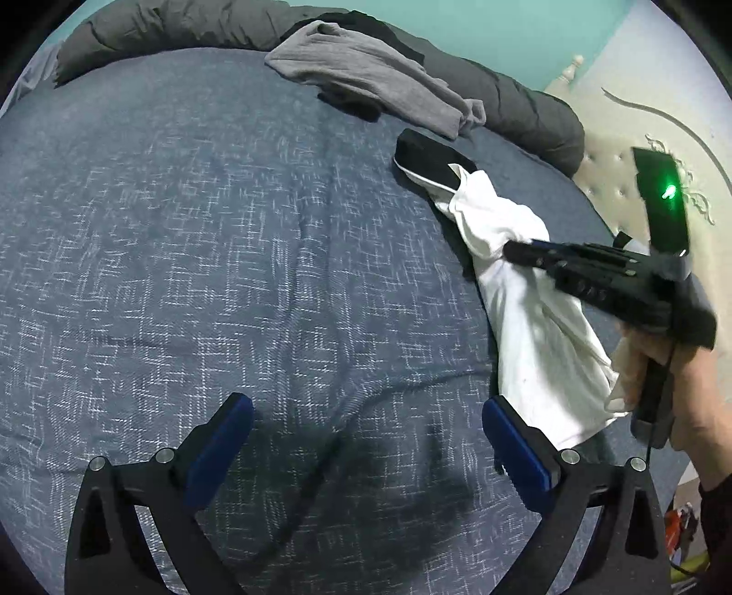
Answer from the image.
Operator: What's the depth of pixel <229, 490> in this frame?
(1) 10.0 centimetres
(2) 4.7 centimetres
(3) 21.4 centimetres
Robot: 1
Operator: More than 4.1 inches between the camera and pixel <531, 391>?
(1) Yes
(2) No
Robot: 1
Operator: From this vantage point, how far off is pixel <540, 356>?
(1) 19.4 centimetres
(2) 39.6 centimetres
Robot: 1
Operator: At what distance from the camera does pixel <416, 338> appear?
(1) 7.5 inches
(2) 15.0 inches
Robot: 1
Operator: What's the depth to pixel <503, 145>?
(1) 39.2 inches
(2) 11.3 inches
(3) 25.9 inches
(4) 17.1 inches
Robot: 3
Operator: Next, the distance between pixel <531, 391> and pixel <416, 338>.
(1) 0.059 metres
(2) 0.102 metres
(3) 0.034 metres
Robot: 2
